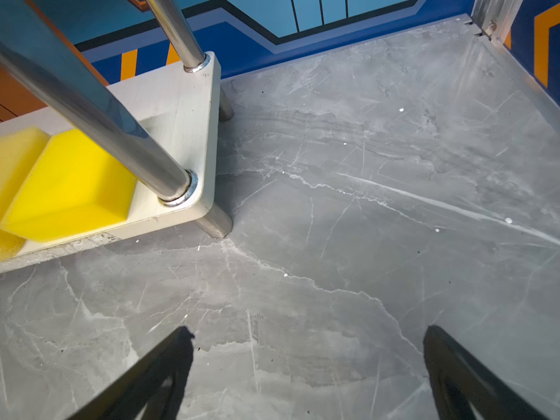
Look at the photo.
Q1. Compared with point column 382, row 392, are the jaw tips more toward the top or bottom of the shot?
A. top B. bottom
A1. A

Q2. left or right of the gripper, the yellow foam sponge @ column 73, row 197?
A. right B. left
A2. B

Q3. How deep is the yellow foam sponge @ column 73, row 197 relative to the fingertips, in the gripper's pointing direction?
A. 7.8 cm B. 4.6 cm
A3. A

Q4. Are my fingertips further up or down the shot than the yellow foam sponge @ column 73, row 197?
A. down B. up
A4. A

